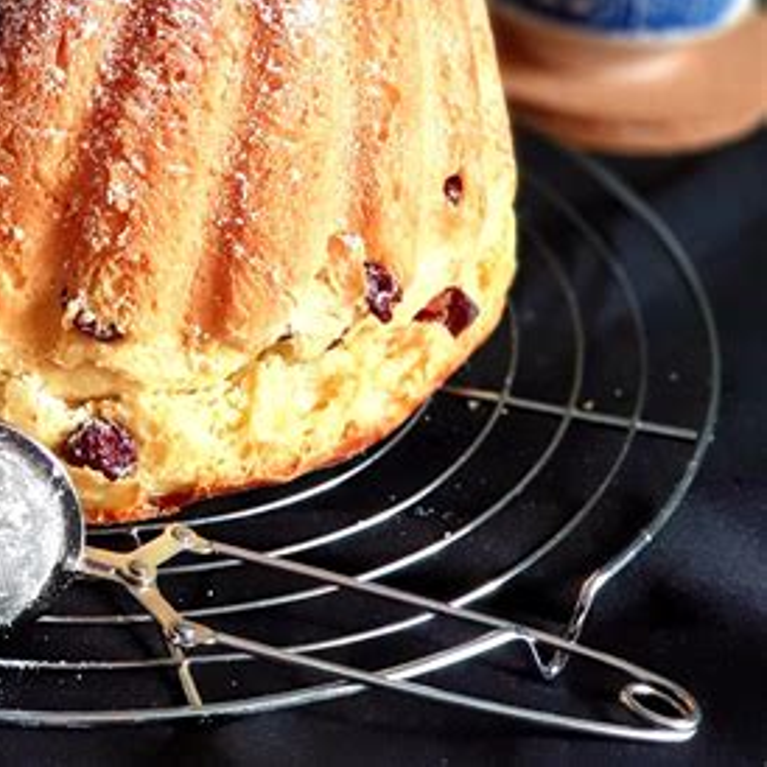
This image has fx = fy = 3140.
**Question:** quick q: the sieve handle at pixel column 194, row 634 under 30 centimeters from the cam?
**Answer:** No.

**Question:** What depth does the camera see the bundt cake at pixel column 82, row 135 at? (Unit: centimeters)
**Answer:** Approximately 67.1 centimeters.

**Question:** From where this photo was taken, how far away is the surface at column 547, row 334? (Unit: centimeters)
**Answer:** About 78.2 centimeters from the camera.

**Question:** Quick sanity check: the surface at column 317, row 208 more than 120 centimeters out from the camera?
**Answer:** No.

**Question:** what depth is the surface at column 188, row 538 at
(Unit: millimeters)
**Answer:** It's 680 millimeters away.

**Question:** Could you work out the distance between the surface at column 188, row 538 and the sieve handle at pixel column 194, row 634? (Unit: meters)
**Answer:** Looks like 0.026 meters.

